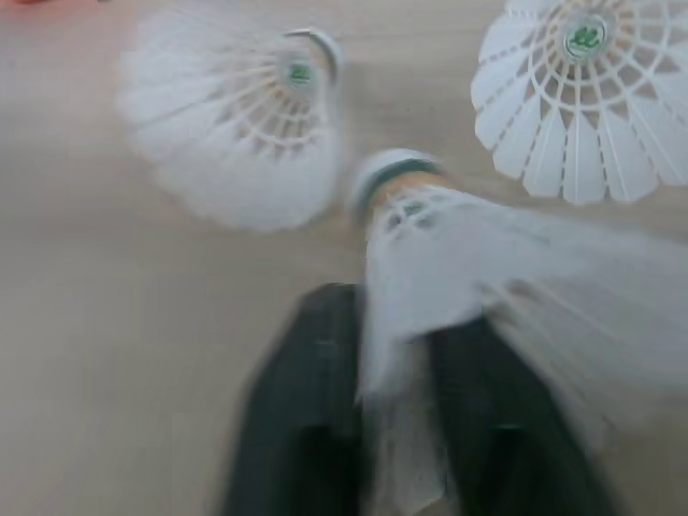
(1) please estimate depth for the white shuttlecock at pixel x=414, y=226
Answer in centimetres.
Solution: 9.7 centimetres
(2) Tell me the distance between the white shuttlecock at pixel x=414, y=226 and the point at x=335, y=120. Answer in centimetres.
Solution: 7.7 centimetres
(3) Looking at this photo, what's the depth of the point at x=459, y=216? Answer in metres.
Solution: 0.103 metres
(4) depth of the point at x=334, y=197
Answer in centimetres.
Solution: 13.5 centimetres
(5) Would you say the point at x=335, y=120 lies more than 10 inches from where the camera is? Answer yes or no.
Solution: No
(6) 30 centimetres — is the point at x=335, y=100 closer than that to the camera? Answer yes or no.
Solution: Yes
